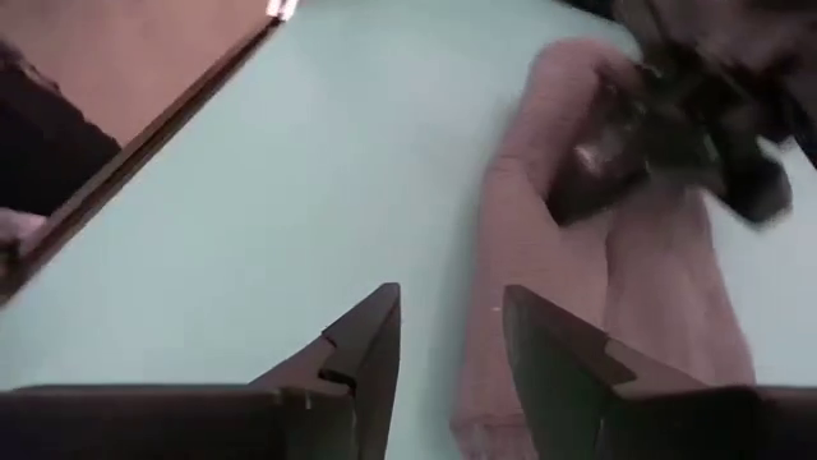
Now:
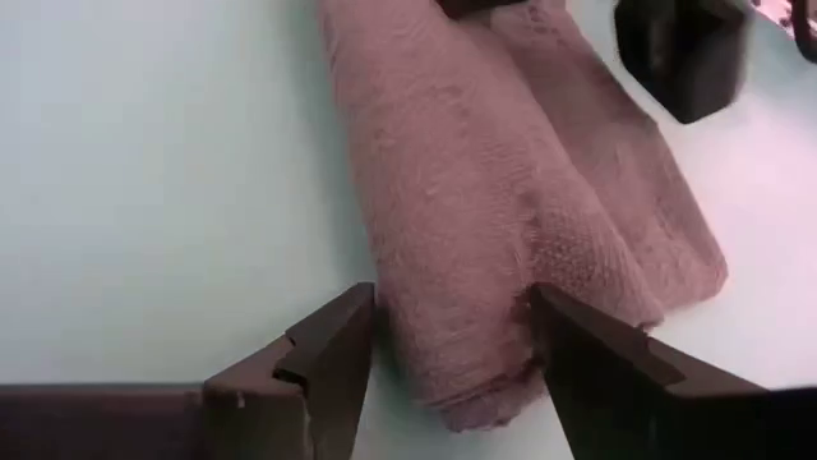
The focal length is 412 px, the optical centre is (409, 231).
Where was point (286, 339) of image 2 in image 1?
on the gripper
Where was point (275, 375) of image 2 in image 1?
on the gripper
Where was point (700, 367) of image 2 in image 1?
on the gripper
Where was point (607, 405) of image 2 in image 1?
on the gripper
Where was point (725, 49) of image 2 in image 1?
moved
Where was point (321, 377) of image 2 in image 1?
on the gripper
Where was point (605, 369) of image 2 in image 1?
on the gripper
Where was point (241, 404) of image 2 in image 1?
on the gripper
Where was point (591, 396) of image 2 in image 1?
on the gripper
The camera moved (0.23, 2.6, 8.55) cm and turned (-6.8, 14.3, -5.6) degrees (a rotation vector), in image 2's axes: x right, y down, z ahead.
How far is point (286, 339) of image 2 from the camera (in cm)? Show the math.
Same point in image 1: it moves with the camera, so can't triangulate
Estimated depth ≈ 7.2 cm
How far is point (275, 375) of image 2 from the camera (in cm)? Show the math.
Same point in image 1: it moves with the camera, so can't triangulate
Estimated depth ≈ 6.0 cm
